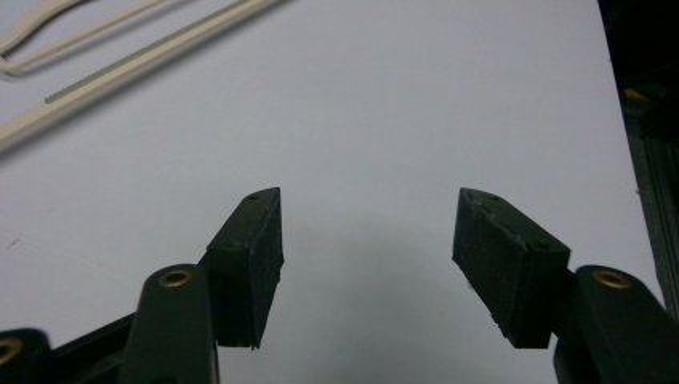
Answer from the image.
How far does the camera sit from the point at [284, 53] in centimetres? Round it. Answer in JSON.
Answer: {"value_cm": 24}
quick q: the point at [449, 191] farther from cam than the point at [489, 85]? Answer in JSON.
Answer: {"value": false}
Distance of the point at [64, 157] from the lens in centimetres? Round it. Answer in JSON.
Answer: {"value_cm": 18}
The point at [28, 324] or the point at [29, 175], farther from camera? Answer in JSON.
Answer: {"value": "point at [29, 175]"}
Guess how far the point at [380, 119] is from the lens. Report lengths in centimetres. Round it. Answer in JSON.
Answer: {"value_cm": 21}
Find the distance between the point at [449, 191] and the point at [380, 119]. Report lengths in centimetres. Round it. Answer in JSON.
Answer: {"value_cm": 6}
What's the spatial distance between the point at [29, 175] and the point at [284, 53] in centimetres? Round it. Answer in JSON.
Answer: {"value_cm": 16}
